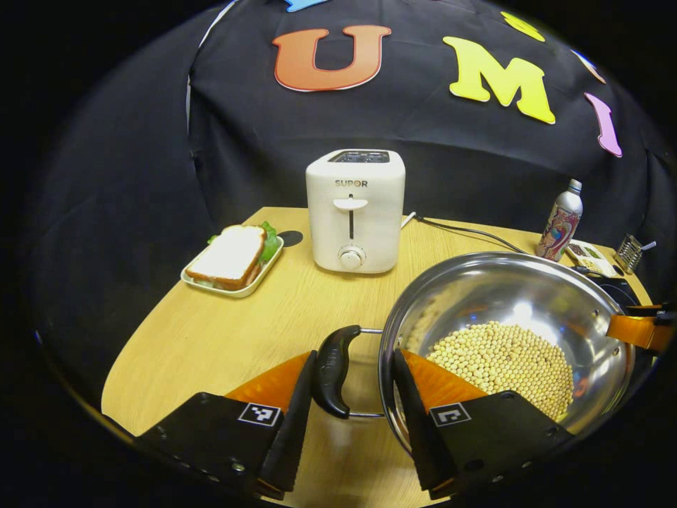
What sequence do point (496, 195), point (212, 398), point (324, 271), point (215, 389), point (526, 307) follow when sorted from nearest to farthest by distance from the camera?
point (212, 398) < point (215, 389) < point (526, 307) < point (324, 271) < point (496, 195)

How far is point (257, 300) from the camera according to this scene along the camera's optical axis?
254 millimetres

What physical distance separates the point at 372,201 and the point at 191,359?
0.272m

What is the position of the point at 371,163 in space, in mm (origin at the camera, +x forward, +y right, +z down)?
(239, 36, -119)

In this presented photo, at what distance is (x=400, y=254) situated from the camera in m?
0.334

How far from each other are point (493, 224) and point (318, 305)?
1.791 feet

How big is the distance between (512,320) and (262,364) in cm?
26.2

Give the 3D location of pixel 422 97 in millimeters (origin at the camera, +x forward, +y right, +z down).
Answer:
(371, 178, -411)

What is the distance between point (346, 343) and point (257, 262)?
182 mm

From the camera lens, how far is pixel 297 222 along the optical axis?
1.390 feet

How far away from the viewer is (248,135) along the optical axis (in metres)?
0.455

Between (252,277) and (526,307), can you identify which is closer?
(526,307)

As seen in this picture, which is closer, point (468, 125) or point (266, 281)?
point (266, 281)

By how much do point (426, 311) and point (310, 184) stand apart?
0.183 m

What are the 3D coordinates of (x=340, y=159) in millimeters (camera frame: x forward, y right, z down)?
(268, 1, -138)

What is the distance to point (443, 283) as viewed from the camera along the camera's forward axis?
0.181 meters

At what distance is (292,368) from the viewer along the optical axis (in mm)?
116

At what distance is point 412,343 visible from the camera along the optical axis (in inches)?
6.40

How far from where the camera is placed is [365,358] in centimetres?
18.7

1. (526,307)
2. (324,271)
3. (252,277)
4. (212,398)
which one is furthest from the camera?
(324,271)

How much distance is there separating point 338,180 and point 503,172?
1.617ft

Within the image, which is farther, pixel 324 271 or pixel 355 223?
pixel 324 271

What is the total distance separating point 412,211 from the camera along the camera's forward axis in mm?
546
